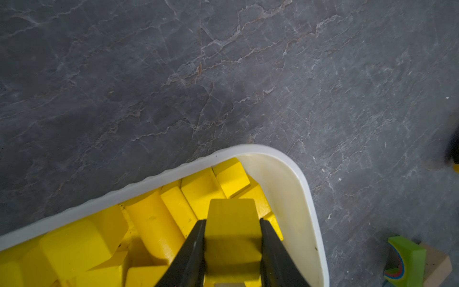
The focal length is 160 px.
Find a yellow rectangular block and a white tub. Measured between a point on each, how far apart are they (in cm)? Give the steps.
Yellow rectangular block: at (201, 188), depth ≈ 13.3 cm
White tub: at (270, 166), depth ≈ 12.7 cm
Offset across the image ≈ 5.8 cm
Depth offset = 13.3 - 12.7 = 0.6 cm
Straight-line distance = sqrt(offset across the image^2 + depth offset^2) = sqrt(5.8^2 + 0.6^2) = 5.8 cm
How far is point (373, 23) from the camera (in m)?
0.20
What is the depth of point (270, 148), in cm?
10.7
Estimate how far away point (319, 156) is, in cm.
19.5
